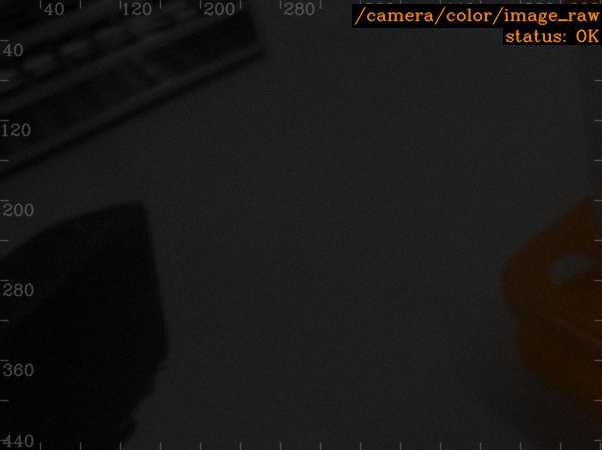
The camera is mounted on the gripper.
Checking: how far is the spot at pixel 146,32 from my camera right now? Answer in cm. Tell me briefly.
45.2 centimeters or so.
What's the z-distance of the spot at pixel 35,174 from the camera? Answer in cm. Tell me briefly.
Roughly 42.9 centimeters from the viewpoint.
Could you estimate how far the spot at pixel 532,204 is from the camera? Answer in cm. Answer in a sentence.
The depth is 28.5 centimeters.
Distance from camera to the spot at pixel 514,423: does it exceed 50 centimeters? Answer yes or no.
no
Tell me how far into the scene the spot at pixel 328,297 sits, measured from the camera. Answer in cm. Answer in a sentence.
The depth is 27.6 centimeters.
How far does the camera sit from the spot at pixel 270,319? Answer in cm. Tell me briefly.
27.6 centimeters.
